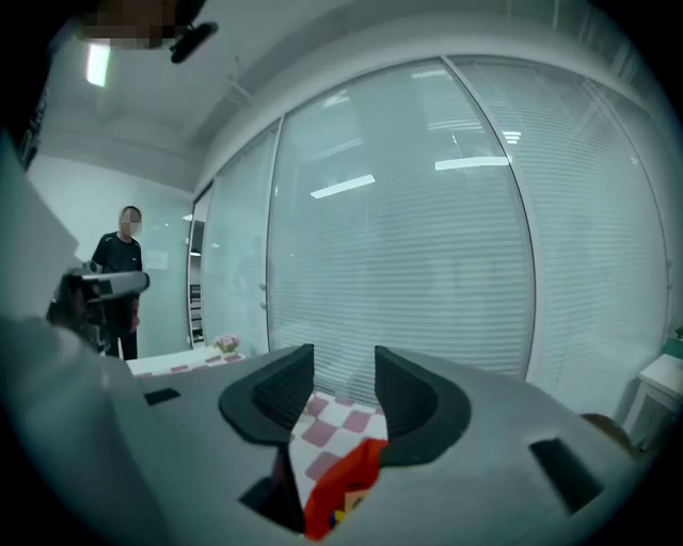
In this picture, how far from the camera is point column 251, row 207 in millimeters? Answer: Approximately 937 mm.
In this picture, how far from the camera is point column 365, row 326 in millimeters? Answer: Approximately 550 mm.
In this picture, how far from the camera is point column 251, row 145 in millimeters? Answer: Approximately 1078 mm.
In this picture, how far from the camera is point column 486, row 223 in millimeters? Answer: Approximately 391 mm.
In this picture, how far from the camera is point column 482, row 272 in millimeters? Answer: Approximately 394 mm.
In this picture, how far from the camera is point column 218, row 153 in millimeters? Answer: Approximately 1496 mm.
What's the distance to point column 434, row 273 from the camera position in millimeters? Answer: Approximately 460 mm.
Checking: how far is point column 251, row 207 from point column 218, row 153 in millimeters? Answer: Approximately 1606 mm.
